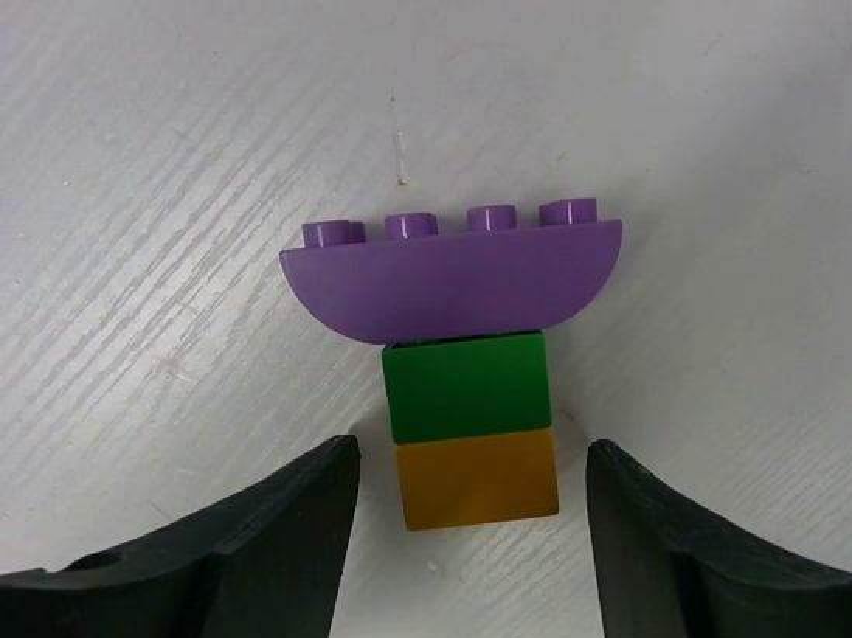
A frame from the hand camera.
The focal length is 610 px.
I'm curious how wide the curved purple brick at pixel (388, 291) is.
1.8 cm
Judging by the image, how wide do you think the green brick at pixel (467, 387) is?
1.9 cm
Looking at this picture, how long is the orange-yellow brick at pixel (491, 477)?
3.1 cm
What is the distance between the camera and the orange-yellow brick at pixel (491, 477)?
12.1 cm
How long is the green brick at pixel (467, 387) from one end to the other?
3.0 cm
